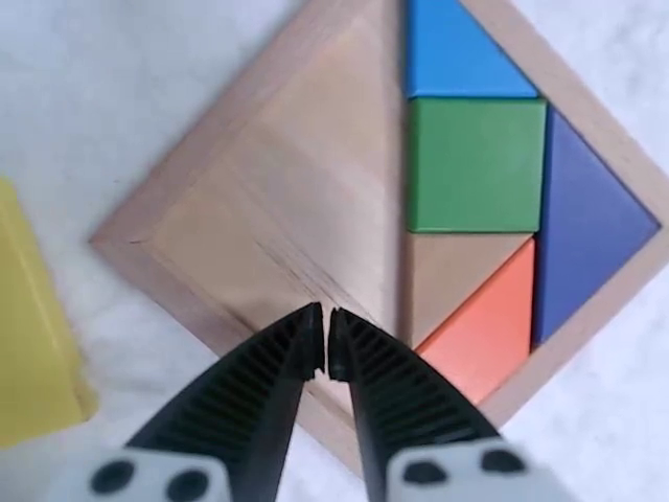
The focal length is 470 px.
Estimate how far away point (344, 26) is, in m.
0.125
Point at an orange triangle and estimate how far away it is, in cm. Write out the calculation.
Pixel: (476, 335)
Edge pixels: (473, 294), (529, 353)
Size in the image = √((529 - 473)² + (353 - 294)²) = 81 px
Real size ≈ 2.4 cm
Distance from the camera = focal length · real size / size in the image = 470 · 2.4 / 81 = 13.9 cm
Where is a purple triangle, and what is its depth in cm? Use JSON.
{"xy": [591, 224], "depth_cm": 13.0}
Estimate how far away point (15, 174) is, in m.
0.126
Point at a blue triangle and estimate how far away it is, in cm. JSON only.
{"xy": [455, 47], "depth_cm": 12.2}
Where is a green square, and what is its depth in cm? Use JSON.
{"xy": [476, 161], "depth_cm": 12.5}
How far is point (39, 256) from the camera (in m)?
0.128
